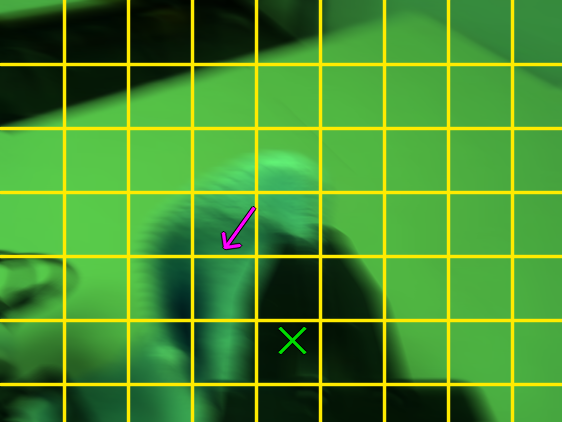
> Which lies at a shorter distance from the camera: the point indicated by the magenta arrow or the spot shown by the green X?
The spot shown by the green X
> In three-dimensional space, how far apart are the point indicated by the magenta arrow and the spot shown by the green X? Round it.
3 inches
